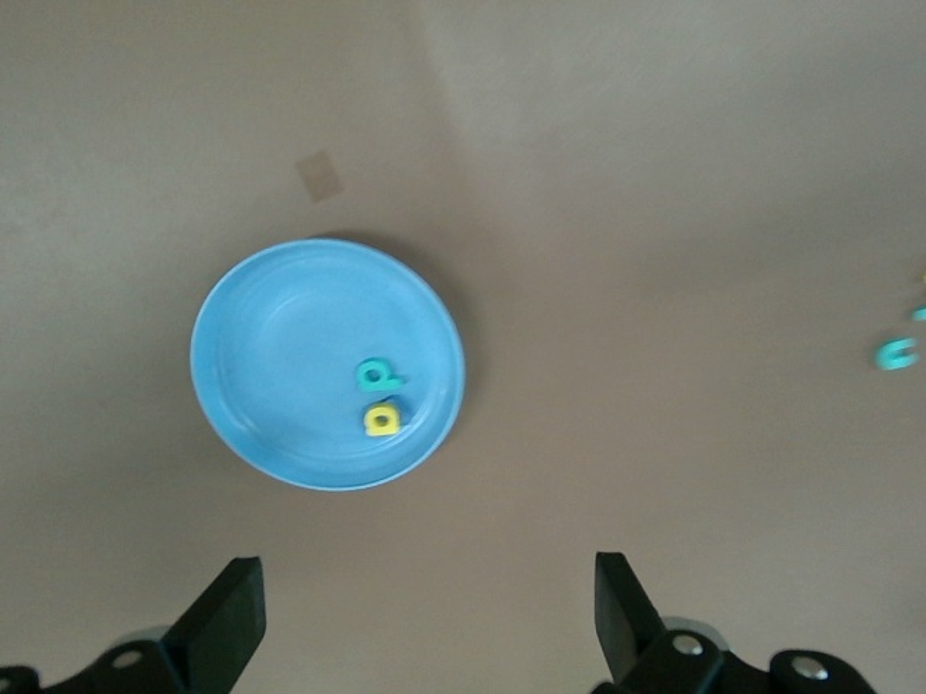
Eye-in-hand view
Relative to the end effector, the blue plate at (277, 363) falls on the left.
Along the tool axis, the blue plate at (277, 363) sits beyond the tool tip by 26.2 cm.
